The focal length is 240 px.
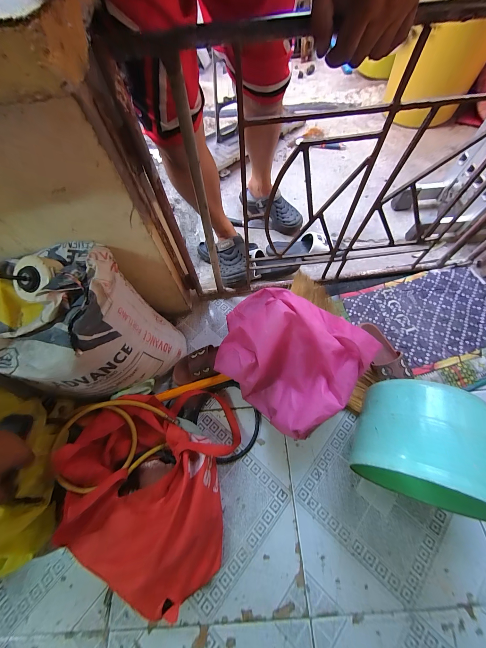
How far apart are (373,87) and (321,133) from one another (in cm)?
52.4

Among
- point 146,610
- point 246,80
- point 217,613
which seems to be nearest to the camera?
point 146,610

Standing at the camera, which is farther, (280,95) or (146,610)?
(280,95)

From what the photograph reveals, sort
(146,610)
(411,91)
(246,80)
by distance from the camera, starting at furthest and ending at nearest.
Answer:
(411,91) > (246,80) > (146,610)

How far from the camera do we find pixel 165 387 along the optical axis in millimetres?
694

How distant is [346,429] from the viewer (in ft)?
2.024

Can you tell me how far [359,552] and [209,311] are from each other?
27.35 inches

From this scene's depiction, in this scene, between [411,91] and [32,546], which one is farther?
[411,91]

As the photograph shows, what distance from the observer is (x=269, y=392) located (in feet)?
2.016

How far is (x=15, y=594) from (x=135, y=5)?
106.7cm

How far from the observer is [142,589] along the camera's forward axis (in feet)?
1.372

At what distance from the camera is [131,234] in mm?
484

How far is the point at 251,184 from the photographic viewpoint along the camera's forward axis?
0.968m

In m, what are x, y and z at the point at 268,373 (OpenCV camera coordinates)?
(0.065, 0.128, 0.626)

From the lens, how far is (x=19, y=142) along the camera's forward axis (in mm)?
336

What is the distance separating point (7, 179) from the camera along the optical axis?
0.377 m

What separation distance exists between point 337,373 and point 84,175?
579 mm

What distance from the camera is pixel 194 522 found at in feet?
1.549

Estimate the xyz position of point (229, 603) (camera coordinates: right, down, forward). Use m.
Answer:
(-0.028, 0.567, 0.491)

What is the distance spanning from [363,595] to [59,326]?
0.801 meters

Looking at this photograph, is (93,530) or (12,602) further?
(12,602)

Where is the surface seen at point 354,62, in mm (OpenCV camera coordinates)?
(146, -341, 315)

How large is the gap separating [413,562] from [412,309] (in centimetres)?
60.9
